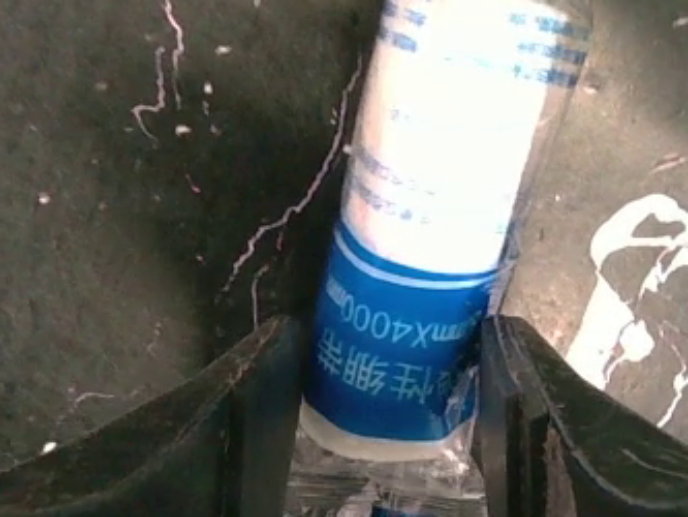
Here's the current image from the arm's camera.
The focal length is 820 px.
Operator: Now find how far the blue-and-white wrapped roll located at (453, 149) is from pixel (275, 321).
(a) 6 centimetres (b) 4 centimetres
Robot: b
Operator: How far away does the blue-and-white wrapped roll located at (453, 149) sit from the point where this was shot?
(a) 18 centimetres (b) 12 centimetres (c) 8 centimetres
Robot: b
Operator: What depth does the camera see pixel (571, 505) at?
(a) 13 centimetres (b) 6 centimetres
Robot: b
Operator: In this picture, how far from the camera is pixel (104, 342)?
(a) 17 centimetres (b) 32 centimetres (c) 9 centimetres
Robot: a
